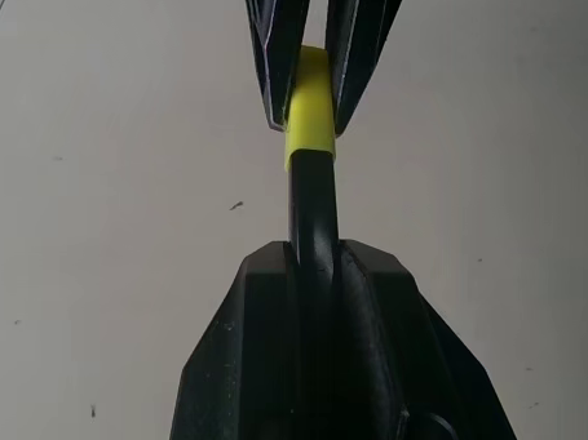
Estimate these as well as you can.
- quick q: the marker at (312, 216) farther from cam than pixel (379, 275)?
- yes
- Say the depth of the cap at (306, 114).
- 11.1 cm
- How far does the camera sit from pixel (429, 312)?
- 7.3 cm
- whats closer to the camera pixel (352, 296) or pixel (359, 92)
- pixel (352, 296)
- What is the distance between the camera and pixel (294, 358)?
- 6.4 cm
- How far is it from pixel (352, 296) over to the cap at (306, 114)?
- 4.8 cm
- From the camera's point of view, is pixel (399, 296) or pixel (290, 13) farther away?
- pixel (290, 13)
